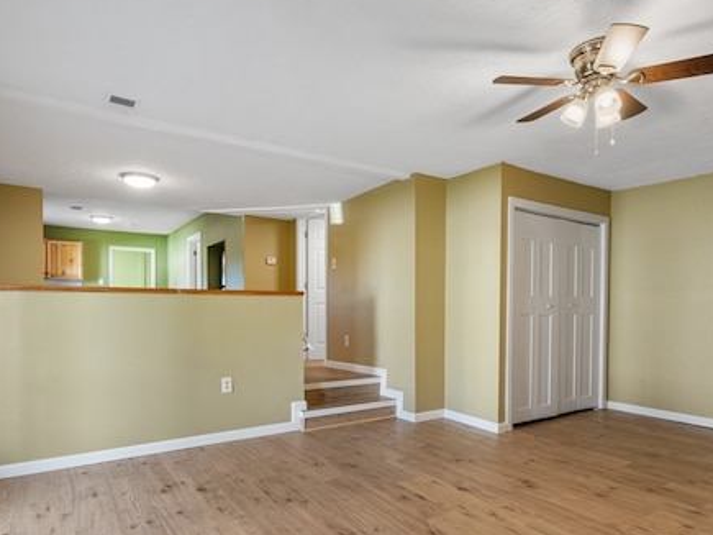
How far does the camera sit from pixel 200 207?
618 centimetres

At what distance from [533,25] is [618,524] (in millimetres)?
2452

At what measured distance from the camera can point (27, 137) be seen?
3.66 meters

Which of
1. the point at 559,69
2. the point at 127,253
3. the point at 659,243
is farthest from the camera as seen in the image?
the point at 127,253

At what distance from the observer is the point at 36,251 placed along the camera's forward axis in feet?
16.9

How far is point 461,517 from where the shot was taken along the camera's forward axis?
2281 millimetres

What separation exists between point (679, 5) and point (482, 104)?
3.68 ft

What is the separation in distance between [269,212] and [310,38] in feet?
14.3

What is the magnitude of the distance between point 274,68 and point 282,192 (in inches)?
111

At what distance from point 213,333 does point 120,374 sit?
729mm

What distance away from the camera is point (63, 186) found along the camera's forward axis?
5.09 meters

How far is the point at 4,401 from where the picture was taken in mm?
3054

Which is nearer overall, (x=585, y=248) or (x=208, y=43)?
(x=208, y=43)

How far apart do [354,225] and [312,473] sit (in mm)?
3086

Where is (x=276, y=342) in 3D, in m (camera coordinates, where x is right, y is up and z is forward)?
(-0.70, -0.68, 4.05)

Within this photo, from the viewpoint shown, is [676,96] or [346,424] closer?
[676,96]

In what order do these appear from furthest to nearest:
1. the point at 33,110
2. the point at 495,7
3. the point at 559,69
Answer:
the point at 33,110 → the point at 559,69 → the point at 495,7

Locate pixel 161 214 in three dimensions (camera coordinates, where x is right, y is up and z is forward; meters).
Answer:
(-2.79, 0.72, 6.89)

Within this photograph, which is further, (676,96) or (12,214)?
(12,214)

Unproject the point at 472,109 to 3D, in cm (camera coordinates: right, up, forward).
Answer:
(75, 99, 303)

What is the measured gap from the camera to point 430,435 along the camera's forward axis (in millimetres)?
3818

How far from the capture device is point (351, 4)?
2063mm

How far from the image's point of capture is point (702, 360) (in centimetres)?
417
